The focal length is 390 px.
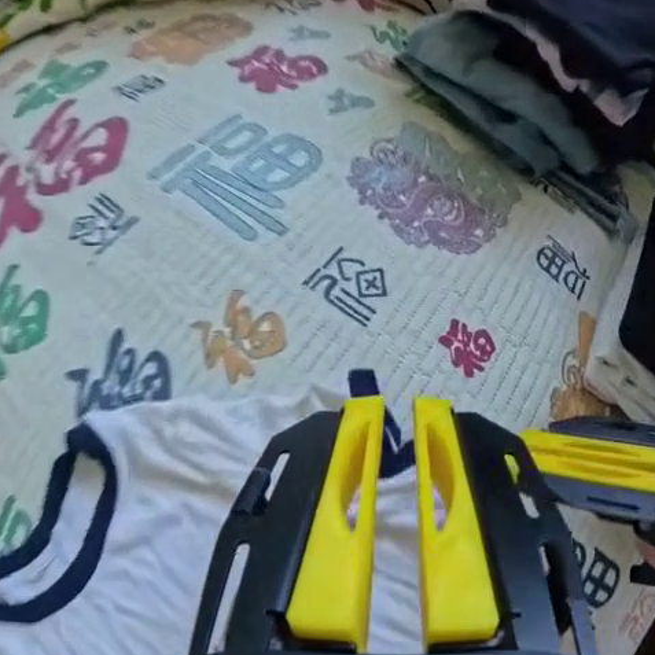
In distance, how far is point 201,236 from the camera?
0.305 m

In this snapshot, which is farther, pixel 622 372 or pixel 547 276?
pixel 547 276

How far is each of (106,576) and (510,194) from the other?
0.472m

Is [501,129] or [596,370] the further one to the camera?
[501,129]

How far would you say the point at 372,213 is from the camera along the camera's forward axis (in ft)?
1.067

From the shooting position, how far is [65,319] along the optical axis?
0.887 feet

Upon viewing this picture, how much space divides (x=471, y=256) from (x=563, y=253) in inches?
4.25

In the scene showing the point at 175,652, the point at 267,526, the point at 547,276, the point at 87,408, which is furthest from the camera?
the point at 547,276

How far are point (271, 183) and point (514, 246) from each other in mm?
224

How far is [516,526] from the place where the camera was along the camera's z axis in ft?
0.215

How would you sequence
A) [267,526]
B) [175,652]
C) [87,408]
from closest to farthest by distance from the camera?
[267,526] → [175,652] → [87,408]

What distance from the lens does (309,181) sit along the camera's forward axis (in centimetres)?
33.5

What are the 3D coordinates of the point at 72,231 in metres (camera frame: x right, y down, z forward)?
(-0.226, -0.090, 0.303)

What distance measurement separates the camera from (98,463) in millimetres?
230

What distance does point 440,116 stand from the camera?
15.77 inches

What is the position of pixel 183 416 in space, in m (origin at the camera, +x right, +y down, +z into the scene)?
(-0.098, 0.056, 0.247)

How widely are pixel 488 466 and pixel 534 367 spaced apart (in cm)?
23.0

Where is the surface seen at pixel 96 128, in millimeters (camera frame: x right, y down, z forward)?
(-256, -221, 362)

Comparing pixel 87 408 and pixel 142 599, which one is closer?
pixel 142 599

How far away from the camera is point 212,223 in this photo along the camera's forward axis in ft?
1.018

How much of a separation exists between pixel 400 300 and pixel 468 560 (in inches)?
9.51

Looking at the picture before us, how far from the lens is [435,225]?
32.6 centimetres

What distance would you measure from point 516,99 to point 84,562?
0.555 meters
